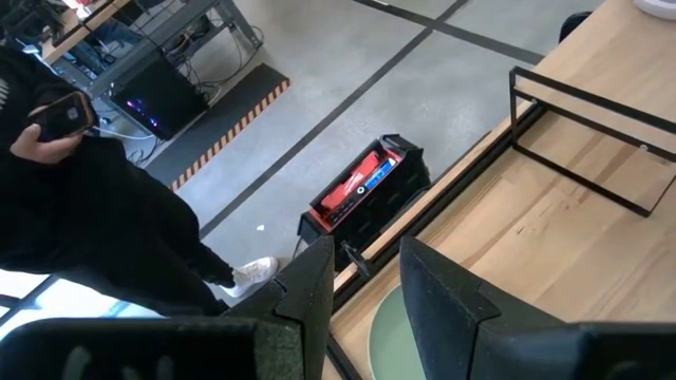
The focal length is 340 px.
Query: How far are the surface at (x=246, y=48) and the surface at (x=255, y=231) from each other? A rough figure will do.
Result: The distance of the surface at (x=246, y=48) from the surface at (x=255, y=231) is about 1.9 m.
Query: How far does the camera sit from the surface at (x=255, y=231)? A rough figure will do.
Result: The distance from the camera to the surface at (x=255, y=231) comes out to 1.9 m.
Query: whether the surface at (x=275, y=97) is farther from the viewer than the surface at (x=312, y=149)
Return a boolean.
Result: true
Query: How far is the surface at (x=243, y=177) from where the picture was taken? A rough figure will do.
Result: The image puts the surface at (x=243, y=177) at a depth of 2.2 m.
